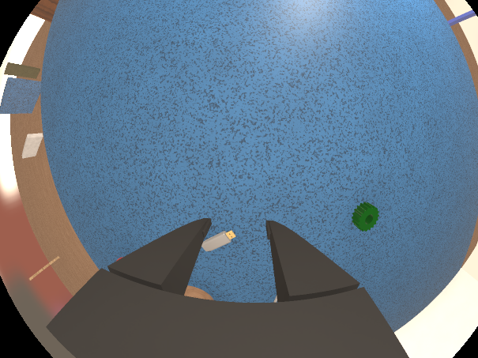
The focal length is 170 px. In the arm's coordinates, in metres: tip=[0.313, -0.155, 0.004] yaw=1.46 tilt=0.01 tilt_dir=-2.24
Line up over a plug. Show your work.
Plug: pixel (218, 240)
Spot straight below the gripper: (239, 213)
Gap right in the image ≈ -0.021 m
Gap up in the image ≈ -0.028 m
Image right, in the arm's axes = (cos(yaw), sin(yaw)) = (cos(1.46), sin(1.46)) = (0.111, 0.994)
Image up, in the arm's axes = (-sin(yaw), cos(yaw)) = (-0.994, 0.111)
Move = gap right · image right + gap up · image up = -0.021 · (0.111, 0.994) + (-0.028) · (-0.994, 0.111) = (0.026, -0.024) m
Goal = tip + move = (0.313, -0.155) + (0.026, -0.024) = (0.339, -0.179) m
Distance to move = √(0.026² + (-0.024)²) = 0.035 m
Already lined up (within 0.02 m)? 0.035 ≥ 0.02, so no
